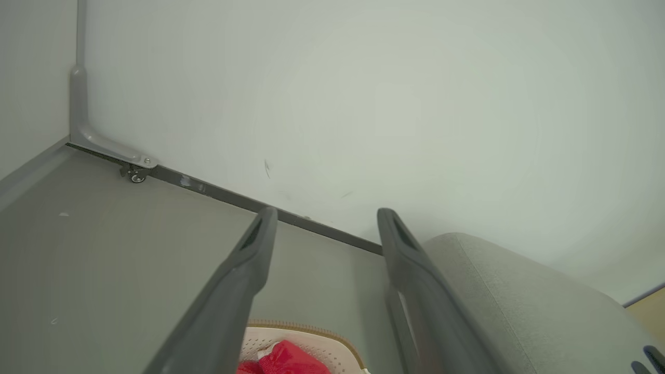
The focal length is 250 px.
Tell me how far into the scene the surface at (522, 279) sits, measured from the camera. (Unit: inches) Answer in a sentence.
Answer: The camera's distance to the surface at (522, 279) comes out to 23.6in.
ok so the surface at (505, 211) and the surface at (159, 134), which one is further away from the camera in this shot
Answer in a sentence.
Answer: When the surface at (505, 211) and the surface at (159, 134) are compared by camera distance, the farther is the surface at (505, 211).
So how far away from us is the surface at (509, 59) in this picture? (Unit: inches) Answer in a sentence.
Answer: From the viewpoint of this photo, the surface at (509, 59) is 24.1in away.
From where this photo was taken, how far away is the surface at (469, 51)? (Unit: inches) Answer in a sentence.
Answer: Looking through the camera, the surface at (469, 51) is about 23.7in away.
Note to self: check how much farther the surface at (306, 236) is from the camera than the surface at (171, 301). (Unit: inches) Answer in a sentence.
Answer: The surface at (306, 236) is farther from the camera than the surface at (171, 301) by 14.8in.
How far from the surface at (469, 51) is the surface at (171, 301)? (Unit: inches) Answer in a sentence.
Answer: Measured point to point, the surface at (171, 301) and the surface at (469, 51) are 35.4in apart.
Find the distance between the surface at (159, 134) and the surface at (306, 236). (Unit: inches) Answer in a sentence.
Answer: In the real scene, the surface at (159, 134) and the surface at (306, 236) are separated by 21.4in, point to point.
